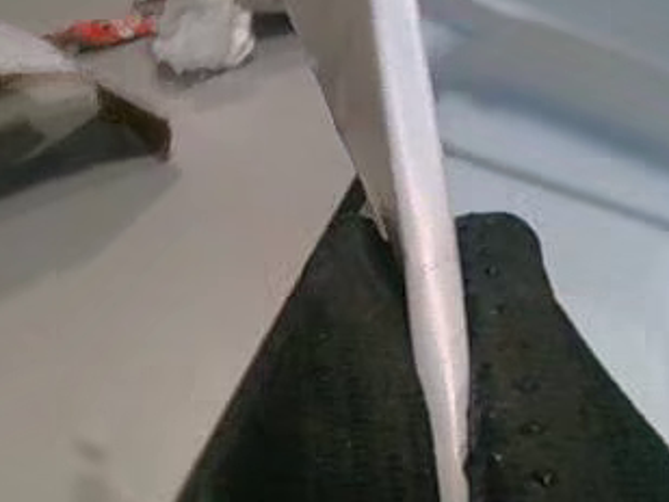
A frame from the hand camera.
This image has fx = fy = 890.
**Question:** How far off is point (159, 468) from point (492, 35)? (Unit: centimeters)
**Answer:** Around 17.4 cm.

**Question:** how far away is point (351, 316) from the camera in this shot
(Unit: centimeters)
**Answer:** Looks like 6.9 cm.

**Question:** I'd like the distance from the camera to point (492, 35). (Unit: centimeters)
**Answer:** Point (492, 35) sits about 12.2 cm away.

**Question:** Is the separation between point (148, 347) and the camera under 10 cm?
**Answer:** No

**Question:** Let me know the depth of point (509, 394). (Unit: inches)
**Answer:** Maybe 2.5 in.

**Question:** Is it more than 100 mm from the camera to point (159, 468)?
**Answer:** Yes

